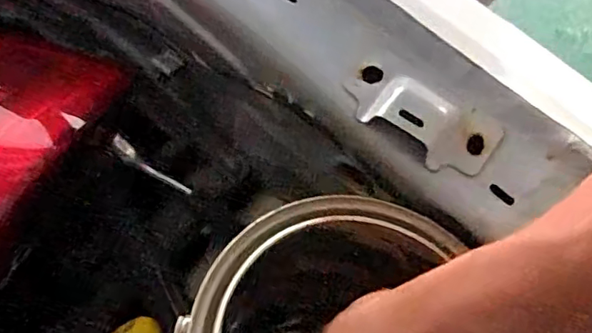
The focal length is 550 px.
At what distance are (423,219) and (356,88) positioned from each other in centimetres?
8.3

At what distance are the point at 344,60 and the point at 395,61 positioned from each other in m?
0.03

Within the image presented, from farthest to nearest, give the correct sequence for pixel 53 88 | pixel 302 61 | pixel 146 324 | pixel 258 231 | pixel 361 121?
pixel 53 88 > pixel 146 324 > pixel 302 61 > pixel 361 121 > pixel 258 231

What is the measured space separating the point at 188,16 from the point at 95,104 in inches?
5.75

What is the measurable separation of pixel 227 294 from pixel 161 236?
223mm

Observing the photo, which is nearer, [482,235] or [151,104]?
[482,235]

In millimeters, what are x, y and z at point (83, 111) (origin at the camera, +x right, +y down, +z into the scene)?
(-177, -46, 457)

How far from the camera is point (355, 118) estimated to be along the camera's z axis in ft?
1.00

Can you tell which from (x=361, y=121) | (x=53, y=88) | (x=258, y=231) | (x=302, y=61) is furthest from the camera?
(x=53, y=88)

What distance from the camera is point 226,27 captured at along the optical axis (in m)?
0.35

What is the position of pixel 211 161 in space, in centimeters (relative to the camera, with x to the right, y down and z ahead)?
(-7.3, -0.4, 47.7)

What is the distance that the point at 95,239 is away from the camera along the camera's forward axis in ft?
1.48

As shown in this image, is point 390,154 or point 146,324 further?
point 146,324

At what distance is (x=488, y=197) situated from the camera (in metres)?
0.30

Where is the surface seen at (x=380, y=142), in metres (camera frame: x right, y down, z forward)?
(0.046, -0.013, 0.299)

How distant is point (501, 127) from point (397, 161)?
6.4 centimetres

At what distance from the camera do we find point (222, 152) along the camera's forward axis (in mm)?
477

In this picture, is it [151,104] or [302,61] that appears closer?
[302,61]

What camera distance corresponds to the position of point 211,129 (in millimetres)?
477

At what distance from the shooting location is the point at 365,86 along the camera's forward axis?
0.32 meters

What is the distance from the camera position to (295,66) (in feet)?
1.11

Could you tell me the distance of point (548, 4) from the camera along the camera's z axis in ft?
4.25

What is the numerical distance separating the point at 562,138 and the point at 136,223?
0.33m
